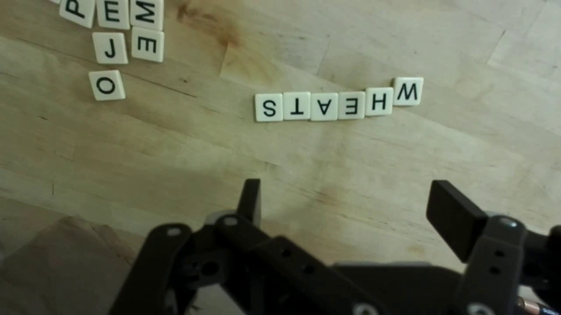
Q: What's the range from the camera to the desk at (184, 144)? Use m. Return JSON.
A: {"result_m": 0.227}
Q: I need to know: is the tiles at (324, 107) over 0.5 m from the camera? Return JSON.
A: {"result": false}
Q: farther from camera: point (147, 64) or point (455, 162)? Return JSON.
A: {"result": "point (455, 162)"}
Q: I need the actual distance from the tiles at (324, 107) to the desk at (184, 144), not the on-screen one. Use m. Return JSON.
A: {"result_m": 0.101}
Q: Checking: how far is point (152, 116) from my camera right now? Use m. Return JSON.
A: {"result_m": 0.219}
